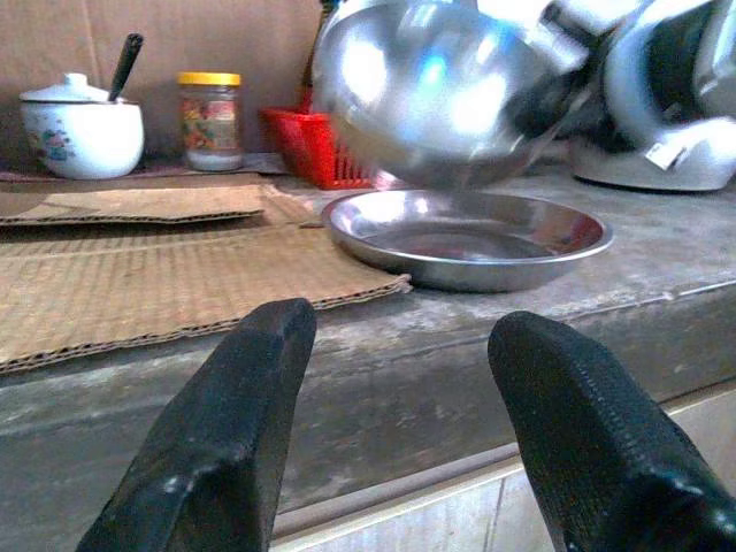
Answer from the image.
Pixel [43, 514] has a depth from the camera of 16.4 cm.
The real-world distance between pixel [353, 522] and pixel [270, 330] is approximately 18.3 cm.
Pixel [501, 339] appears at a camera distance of 10.1 cm.
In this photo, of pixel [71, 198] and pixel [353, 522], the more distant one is pixel [71, 198].
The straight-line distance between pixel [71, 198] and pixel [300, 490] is 33.7 cm.
